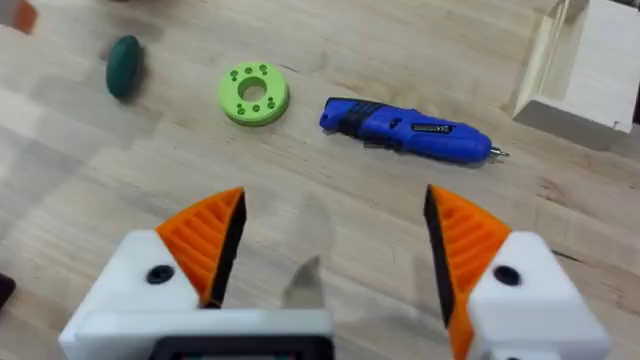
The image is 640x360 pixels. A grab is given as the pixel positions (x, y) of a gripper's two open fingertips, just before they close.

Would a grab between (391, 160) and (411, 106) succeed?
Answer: Yes

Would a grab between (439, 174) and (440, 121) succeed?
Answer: No

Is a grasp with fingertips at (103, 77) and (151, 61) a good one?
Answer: Yes

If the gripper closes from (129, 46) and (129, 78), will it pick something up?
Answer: No

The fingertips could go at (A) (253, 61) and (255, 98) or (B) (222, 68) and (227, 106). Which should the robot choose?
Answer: A

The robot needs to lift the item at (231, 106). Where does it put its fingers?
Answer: [[255, 96], [294, 84]]

